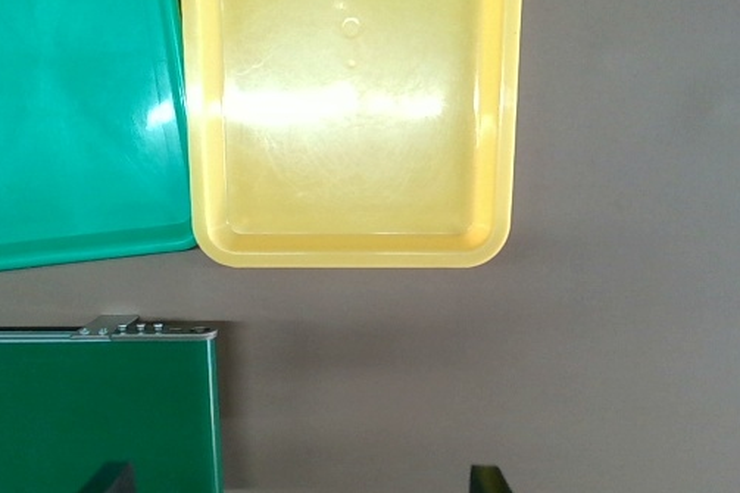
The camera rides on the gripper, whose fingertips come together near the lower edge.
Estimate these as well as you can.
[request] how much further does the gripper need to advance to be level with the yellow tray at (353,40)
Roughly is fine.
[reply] About 33 centimeters along the axis.
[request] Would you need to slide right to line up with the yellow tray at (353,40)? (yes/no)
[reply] Yes
